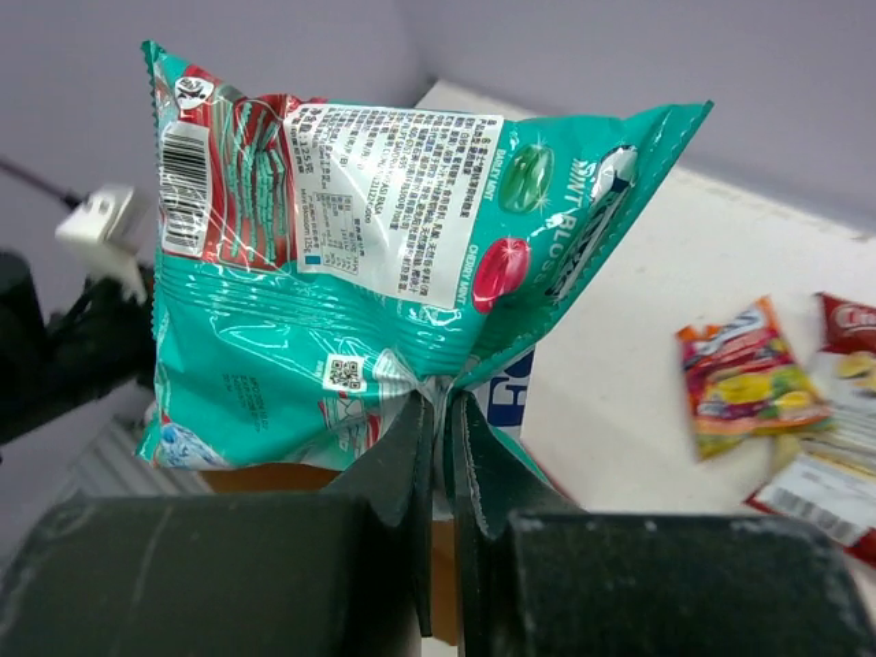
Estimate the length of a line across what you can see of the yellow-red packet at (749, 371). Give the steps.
Physical span ≈ 12.3 cm
Edges: (736, 316), (764, 434)
Apparent span = √((764 − 736)² + (434 − 316)²) = 121 px
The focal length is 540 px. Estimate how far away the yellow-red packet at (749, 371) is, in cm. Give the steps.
Depth = focal length × physical span / apparent span = 540 × 12.3 / 121 = 54.9 cm
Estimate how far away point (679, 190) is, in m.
0.691
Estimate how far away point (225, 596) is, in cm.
3.0
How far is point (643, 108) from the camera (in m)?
0.681
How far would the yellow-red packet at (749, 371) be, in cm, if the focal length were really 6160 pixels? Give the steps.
Depth = focal length × physical span / apparent span = 6160 × 12.3 / 121 = 626.2 cm
